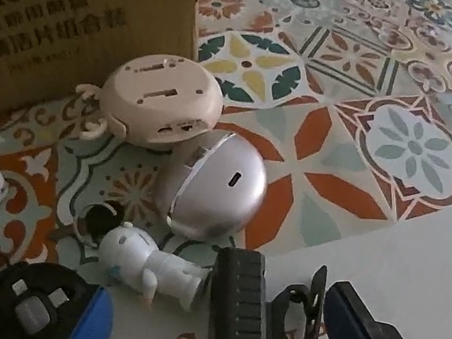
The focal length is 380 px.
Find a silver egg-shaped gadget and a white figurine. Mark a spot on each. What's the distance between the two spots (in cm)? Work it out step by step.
Silver egg-shaped gadget: at (217, 193), depth ~ 17.0 cm
White figurine: at (150, 266), depth ~ 15.5 cm
Gap in the image plane ~ 4.2 cm
Depth gap = 17.0 - 15.5 = 1.5 cm
Total distance = sqrt(gap in the image plane**2 + depth gap**2) = sqrt(4.2**2 + 1.5**2) = 4.5 cm
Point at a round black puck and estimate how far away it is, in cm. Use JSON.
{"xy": [34, 308], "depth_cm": 13.7}
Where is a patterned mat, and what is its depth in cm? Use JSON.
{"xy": [412, 138], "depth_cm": 23.2}
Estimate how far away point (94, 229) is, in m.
0.18
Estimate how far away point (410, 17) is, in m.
0.34
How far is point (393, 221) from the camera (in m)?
0.20
